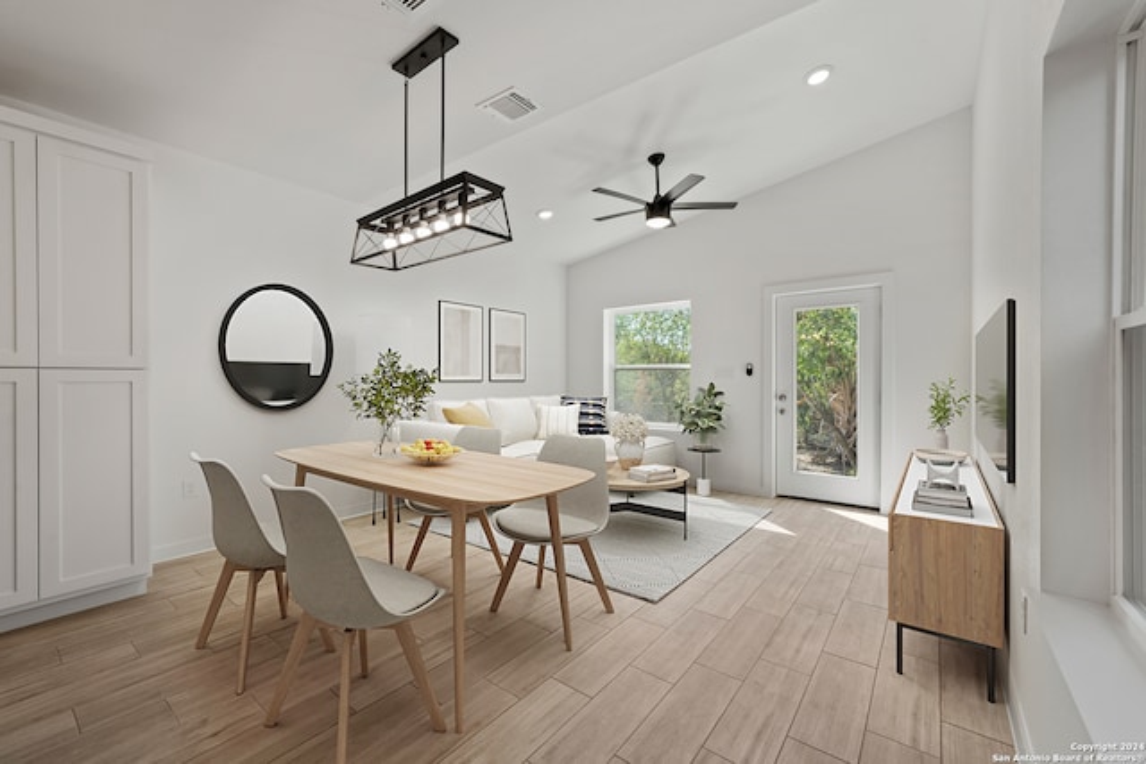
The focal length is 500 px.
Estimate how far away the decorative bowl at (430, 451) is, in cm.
238.7
